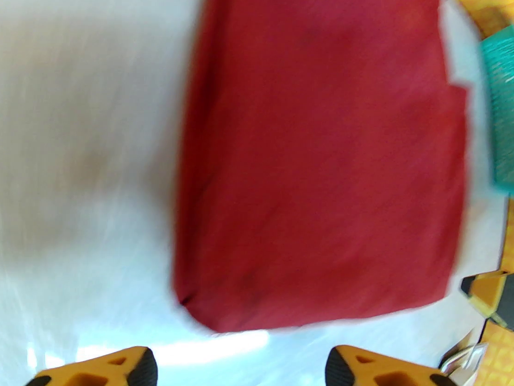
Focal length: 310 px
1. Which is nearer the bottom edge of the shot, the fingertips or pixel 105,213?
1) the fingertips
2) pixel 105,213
1)
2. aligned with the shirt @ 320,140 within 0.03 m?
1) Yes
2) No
2)
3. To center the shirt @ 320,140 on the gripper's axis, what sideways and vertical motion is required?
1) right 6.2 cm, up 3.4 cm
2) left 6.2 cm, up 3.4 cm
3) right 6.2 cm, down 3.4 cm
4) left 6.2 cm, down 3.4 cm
1)
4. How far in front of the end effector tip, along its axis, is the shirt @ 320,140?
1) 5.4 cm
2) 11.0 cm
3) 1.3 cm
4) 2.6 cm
2)
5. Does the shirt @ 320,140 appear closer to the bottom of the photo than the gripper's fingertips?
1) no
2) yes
1)
